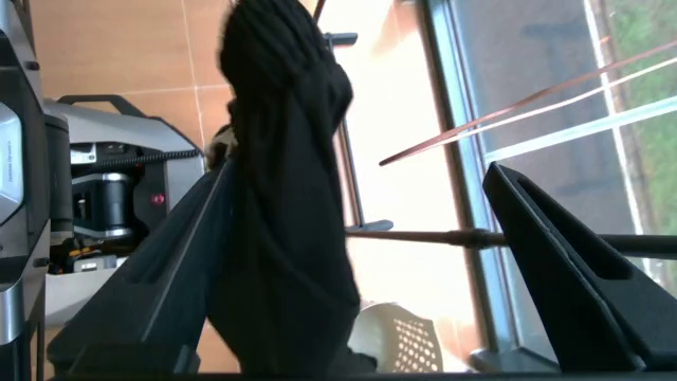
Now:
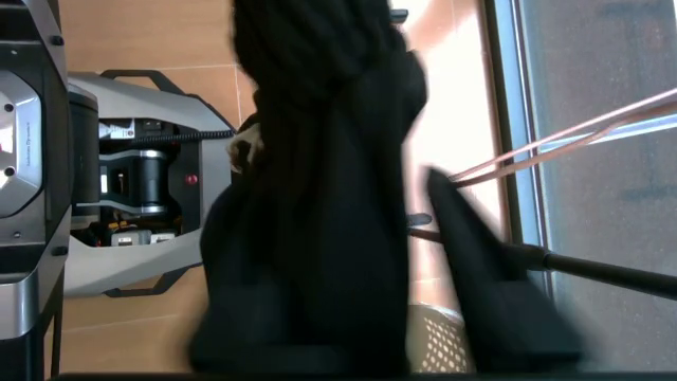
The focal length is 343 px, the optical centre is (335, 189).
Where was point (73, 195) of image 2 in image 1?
[50, 210]
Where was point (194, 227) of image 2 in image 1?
hidden
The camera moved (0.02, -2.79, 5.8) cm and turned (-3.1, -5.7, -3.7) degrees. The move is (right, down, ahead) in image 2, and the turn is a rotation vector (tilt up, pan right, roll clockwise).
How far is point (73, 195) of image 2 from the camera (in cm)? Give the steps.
Same point in image 1: (50, 210)
Lens distortion: small
With the camera's turn undone = (50, 210) rotated by (3.1, 5.7, 3.7) degrees = (103, 175)
Shift in x = 103 - 73 = 30 px
Pixels from centre = 103 - 335 = -232 px
Depth = (focal length × move right - pixels from centre × move ahead) / shift = (343 × 0.02 - (-232) × 5.8) / 30 = (6.86 - (-1345.6)) / 30 = 1352.46 / 30 = 45.1 cm
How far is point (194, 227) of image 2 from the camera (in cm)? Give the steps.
Same point in image 1: hidden, so can't triangulate
Depth by eye ≈ 110.3 cm
